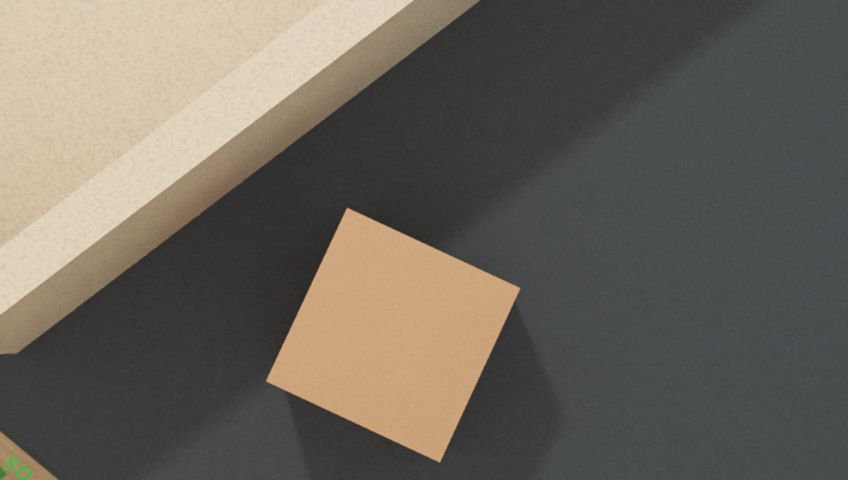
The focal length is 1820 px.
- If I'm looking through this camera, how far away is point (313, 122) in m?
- roughly 0.512 m
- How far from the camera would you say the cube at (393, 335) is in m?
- roughly 0.468 m
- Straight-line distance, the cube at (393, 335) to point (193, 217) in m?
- roughly 0.082 m
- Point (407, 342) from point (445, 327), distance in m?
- roughly 0.011 m
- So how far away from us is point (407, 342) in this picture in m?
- roughly 0.467 m
